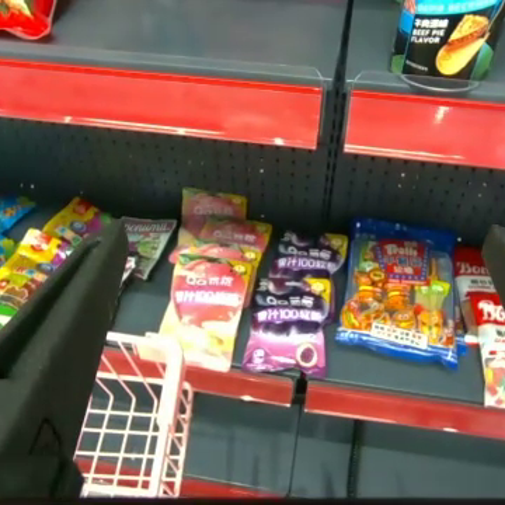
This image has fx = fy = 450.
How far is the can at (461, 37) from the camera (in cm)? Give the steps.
Real span ≈ 5.9 cm
Edge pixels: (397, 32), (496, 41)
Span in pixels = √((496 − 397)² + (41 − 32)²) = 99 px
Distance from the camera = focal length × real span / span in pixels = 450 × 5.9 / 99 = 26.8 cm
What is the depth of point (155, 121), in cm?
32.1
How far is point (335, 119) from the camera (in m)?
0.315
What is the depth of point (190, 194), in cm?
74.6
